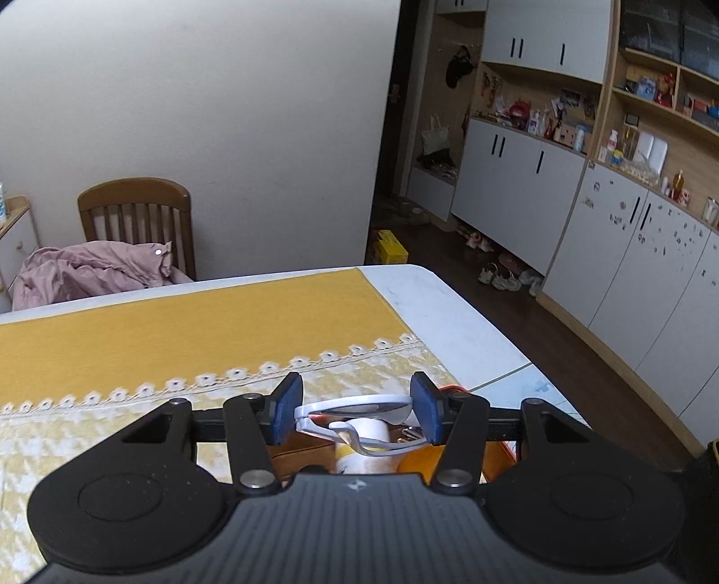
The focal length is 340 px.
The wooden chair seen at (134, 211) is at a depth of eighty-six centimetres.
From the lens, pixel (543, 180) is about one hundred seventy-three centimetres away.
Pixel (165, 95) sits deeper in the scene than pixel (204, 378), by forty-two centimetres.
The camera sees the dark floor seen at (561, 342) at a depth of one hundred sixty-six centimetres.
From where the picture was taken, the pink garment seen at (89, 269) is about seventy-two centimetres away.
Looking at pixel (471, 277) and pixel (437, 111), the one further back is pixel (437, 111).
